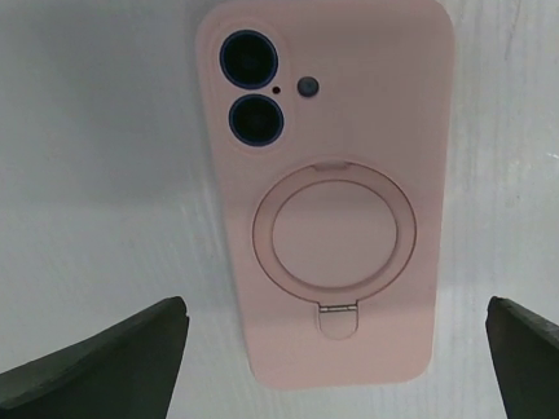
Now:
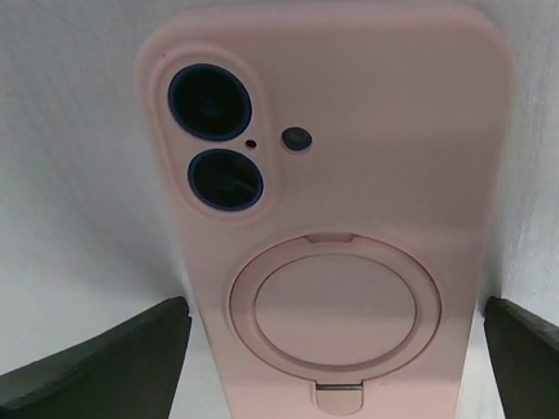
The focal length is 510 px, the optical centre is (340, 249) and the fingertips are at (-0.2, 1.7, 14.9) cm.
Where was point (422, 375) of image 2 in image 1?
[404, 292]
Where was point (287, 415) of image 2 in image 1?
[295, 342]
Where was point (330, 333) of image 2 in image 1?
[330, 257]
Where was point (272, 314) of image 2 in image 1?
[286, 238]
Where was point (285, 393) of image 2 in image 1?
[293, 319]
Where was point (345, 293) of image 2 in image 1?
[342, 219]
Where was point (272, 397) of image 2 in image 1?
[282, 324]
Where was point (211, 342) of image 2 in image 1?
[234, 271]
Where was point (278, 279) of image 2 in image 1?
[292, 205]
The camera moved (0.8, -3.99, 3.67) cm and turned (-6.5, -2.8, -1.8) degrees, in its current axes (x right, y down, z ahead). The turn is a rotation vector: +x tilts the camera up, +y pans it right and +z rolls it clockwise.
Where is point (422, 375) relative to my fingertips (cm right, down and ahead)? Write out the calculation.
Match in image 1: (404, 292)
Lens distortion: small
With the camera's turn undone = (404, 292) rotated by (6.5, 2.8, 1.8) degrees = (429, 237)
Disparity in y = 237 - 375 = -138 px
Pixels from centre = 237 - 249 = -12 px
Depth = (focal length × move down - pixels from centre × move ahead) / disparity = (510 × (-3.99) - (-12) × 3.67) / (-138) = (-2034.9 - (-44.04)) / (-138) = -1990.86 / (-138) = 14.4 cm
Right of the camera = (x - centre x) × depth / focal length = (422 - 340) × 14.4 / 510 = 2.3 cm
Down from the camera = (y - centre y) × depth / focal length = (375 - 249) × 14.4 / 510 = 3.6 cm
Offset = (right, down, depth) - fingertips = (2.3, 3.6, 14.4) - (-0.2, 1.7, 14.9) = (2.5, 1.9, -0.5) cm
If I closed now, would that point be between the fingertips? maybe
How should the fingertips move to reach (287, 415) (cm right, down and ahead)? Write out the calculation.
Match in image 1: (295, 342)
Lens distortion: small
With the camera's turn undone = (295, 342) rotated by (6.5, 2.8, 1.8) degrees = (319, 282)
Disparity in y = 282 - 415 = -133 px
Pixels from centre = 282 - 249 = 33 px
Depth = (focal length × move down - pixels from centre × move ahead) / disparity = (510 × (-3.99) - 33 × 3.67) / (-133) = (-2034.9 - 121.11) / (-133) = -2156.01 / (-133) = 16.2 cm
Right of the camera = (x - centre x) × depth / focal length = (287 - 340) × 16.2 / 510 = -1.7 cm
Down from the camera = (y - centre y) × depth / focal length = (415 - 249) × 16.2 / 510 = 5.3 cm
Offset = (right, down, depth) - fingertips = (-1.7, 5.3, 16.2) - (-0.2, 1.7, 14.9) = (-1.5, 3.6, 1.3) cm
If I closed now, would that point be between the fingertips? no
